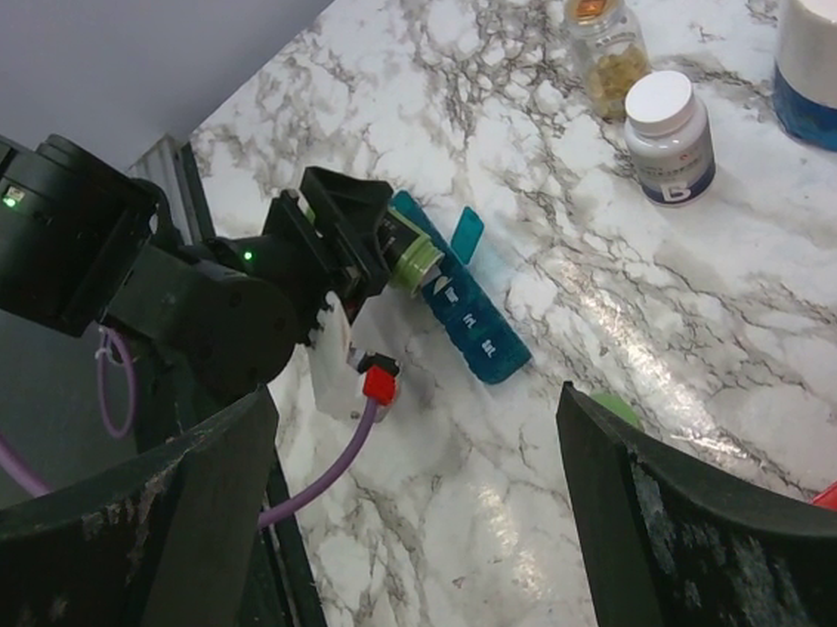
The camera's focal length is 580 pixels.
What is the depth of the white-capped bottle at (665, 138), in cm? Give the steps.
True size ≈ 4.8 cm
Edge pixels: (627, 145), (708, 132)
Size in the image = √((708 - 627)² + (145 - 132)²) = 82 px
Depth = focal length · true size / size in the image = 580 · 4.8 / 82 = 34.0 cm
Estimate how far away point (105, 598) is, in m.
0.073
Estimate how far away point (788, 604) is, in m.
0.055
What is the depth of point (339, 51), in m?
0.690
